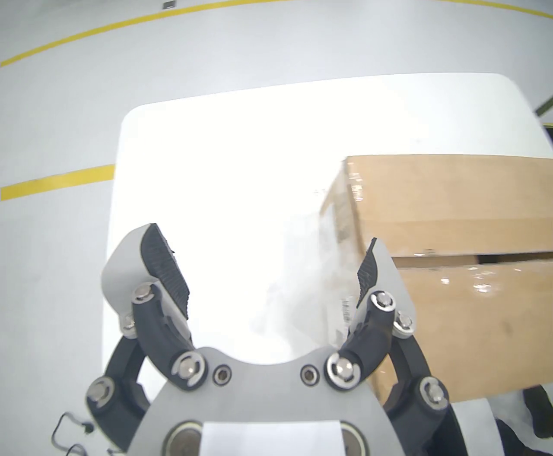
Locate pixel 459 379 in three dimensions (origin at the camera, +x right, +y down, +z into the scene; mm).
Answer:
(162, 128, 160)

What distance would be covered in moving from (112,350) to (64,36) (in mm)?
2728

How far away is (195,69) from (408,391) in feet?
5.831

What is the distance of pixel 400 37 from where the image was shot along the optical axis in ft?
4.567

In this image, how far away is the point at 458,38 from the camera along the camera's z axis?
139.8 cm

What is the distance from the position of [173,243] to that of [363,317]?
0.361 metres

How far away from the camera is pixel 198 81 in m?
1.298

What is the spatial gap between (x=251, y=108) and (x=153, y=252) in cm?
45.3

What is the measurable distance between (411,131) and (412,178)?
303mm

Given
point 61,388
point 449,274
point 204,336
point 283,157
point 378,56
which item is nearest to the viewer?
point 449,274

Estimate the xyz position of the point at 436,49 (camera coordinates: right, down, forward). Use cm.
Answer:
(122.9, -132.9, 136.1)

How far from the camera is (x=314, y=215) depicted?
0.379 meters

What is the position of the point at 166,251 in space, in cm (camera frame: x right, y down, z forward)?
(-5.2, 1.1, 10.4)

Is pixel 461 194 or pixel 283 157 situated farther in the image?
pixel 283 157

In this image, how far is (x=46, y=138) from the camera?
4.021 feet

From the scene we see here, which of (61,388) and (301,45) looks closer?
(61,388)

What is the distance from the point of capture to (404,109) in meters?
0.439

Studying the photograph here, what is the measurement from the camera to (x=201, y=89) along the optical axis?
50.41 inches

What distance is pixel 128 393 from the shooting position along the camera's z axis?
2.58 inches

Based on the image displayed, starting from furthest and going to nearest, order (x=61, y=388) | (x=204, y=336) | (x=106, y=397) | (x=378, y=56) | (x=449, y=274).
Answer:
(x=378, y=56) → (x=61, y=388) → (x=204, y=336) → (x=449, y=274) → (x=106, y=397)

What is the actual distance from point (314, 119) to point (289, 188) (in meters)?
0.172

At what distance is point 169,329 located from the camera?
0.229ft

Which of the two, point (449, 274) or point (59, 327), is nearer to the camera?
point (449, 274)
